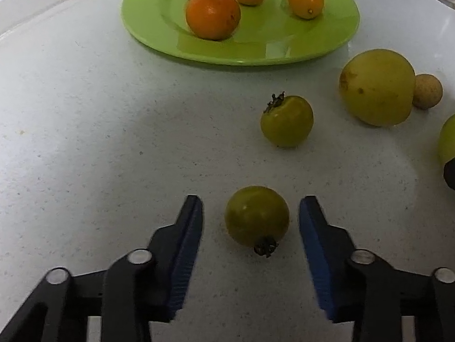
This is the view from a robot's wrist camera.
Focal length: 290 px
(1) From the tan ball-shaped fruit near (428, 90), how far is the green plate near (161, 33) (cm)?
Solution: Somewhere around 21 cm.
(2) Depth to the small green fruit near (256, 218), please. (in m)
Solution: Roughly 0.12 m.
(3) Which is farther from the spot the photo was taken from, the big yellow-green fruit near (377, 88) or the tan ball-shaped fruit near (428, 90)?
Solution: The tan ball-shaped fruit, I'd say.
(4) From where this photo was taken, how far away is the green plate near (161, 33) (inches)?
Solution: Depth: 8 in.
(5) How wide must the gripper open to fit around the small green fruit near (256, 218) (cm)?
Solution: That'd be about 3 cm.
